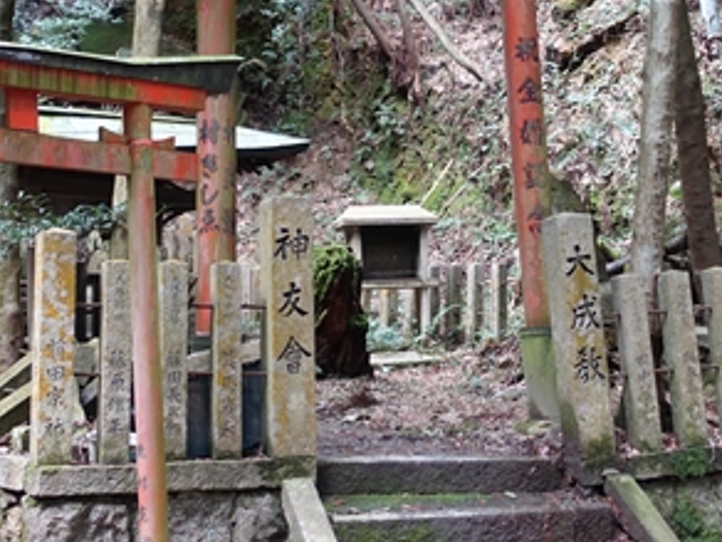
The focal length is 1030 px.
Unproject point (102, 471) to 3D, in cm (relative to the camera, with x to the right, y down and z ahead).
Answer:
(-117, 90, 471)

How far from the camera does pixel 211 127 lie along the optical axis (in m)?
6.34

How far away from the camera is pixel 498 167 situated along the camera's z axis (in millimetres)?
14862

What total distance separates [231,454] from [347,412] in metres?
2.86

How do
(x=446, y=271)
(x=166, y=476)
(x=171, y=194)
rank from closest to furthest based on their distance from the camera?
(x=166, y=476), (x=171, y=194), (x=446, y=271)

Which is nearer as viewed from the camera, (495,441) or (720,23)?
(495,441)

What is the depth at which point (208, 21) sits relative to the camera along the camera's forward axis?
6491mm

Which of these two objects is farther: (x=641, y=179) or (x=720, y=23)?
(x=720, y=23)

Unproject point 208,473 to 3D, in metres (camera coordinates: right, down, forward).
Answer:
(-0.72, 0.94, 4.91)

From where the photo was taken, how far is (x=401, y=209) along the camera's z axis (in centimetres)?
1054

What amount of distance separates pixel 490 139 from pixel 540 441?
9.69 metres

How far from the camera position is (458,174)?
15461 millimetres

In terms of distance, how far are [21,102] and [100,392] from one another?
147 centimetres

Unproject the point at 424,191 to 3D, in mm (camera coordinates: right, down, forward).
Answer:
(958, -1234, 15821)

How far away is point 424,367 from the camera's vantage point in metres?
10.9

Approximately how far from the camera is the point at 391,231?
416 inches

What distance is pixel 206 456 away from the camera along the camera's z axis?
5.03 metres

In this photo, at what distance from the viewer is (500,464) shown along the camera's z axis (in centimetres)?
568

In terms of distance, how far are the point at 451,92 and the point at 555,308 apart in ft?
36.0

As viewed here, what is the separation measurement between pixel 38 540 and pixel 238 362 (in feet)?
3.91

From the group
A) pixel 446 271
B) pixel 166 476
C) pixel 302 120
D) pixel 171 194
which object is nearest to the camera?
pixel 166 476

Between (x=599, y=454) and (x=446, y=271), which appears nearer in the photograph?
(x=599, y=454)

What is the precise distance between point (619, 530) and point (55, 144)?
11.5ft
